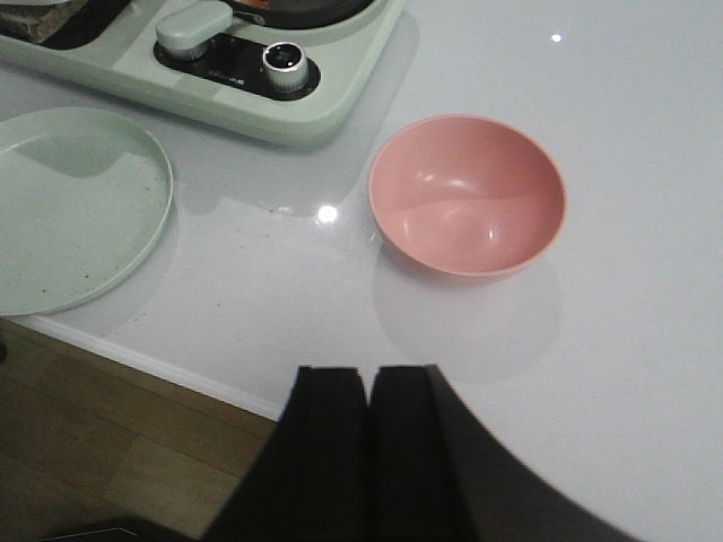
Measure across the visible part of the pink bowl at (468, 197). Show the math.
Actual span ≈ 13.2 cm
Edge pixels: (373, 164), (560, 227)
Apparent span = sqrt((560 - 373)^2 + (227 - 164)^2) = 197 px
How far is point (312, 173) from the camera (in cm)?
45.8
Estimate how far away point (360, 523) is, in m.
0.071
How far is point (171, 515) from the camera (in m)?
1.044
